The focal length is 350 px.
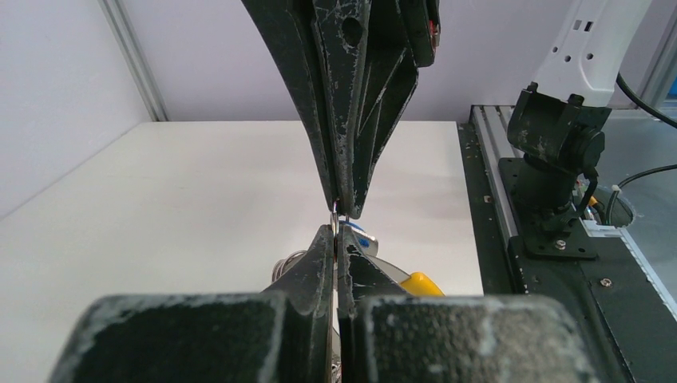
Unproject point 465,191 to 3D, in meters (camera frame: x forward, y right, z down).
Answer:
(0.484, 0.174, -0.005)

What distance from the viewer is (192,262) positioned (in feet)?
1.372

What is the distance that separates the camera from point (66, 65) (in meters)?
0.611

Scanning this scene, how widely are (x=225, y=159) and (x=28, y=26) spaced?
368 millimetres

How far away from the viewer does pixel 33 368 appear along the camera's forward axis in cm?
32.5

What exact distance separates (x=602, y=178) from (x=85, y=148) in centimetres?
87.6

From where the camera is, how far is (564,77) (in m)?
0.332

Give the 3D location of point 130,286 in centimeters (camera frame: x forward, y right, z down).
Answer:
(39.6, -24.4, 10.7)

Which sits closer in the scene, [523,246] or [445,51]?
[523,246]

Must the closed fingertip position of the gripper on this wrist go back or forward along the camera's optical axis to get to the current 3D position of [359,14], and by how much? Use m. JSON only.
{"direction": "back", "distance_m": 0.039}

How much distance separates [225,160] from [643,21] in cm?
74.0

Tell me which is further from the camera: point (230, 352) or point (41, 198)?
point (41, 198)

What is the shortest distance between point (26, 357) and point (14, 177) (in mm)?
348

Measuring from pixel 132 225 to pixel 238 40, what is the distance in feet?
1.399

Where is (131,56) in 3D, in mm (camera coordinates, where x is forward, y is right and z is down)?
(740, -456, -300)

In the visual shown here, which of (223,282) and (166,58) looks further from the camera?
(166,58)

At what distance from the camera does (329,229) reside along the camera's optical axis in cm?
14.0

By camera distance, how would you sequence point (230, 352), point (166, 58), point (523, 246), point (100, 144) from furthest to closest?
point (166, 58)
point (100, 144)
point (523, 246)
point (230, 352)

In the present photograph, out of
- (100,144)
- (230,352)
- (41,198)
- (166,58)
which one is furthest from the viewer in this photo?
(166,58)

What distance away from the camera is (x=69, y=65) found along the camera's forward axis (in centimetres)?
61.5

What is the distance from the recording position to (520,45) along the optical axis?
2.019 ft

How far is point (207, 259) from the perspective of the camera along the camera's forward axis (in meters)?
0.419

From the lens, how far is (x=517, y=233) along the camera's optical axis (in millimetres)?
401

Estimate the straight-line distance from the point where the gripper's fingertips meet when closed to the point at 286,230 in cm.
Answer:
31.0

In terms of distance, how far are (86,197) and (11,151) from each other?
127mm

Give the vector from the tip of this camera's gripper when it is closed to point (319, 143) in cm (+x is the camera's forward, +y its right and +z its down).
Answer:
(-0.9, -0.7, -3.8)

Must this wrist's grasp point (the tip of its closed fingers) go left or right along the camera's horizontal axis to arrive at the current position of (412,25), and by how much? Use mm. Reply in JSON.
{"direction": "right", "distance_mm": 32}
